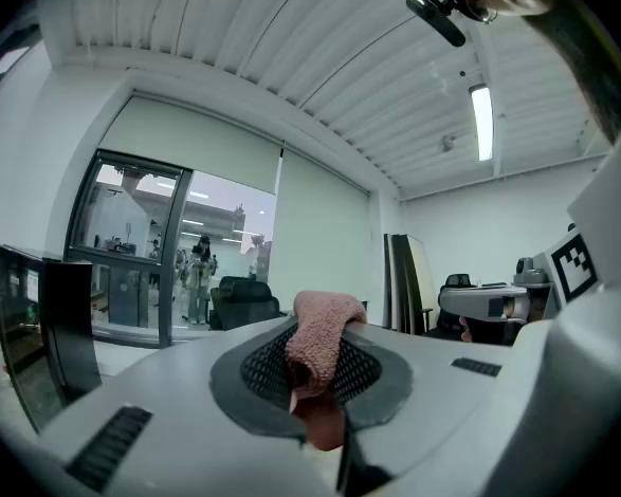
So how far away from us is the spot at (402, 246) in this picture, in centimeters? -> Approx. 235.0 centimeters
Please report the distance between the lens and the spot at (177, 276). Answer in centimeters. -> Approx. 108.2 centimeters
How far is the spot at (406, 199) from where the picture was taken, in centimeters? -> Approx. 299.6 centimeters
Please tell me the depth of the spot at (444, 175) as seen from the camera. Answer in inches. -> Approx. 90.5 inches
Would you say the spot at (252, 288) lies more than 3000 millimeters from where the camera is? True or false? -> False
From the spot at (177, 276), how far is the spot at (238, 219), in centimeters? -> Approx. 73.1 centimeters
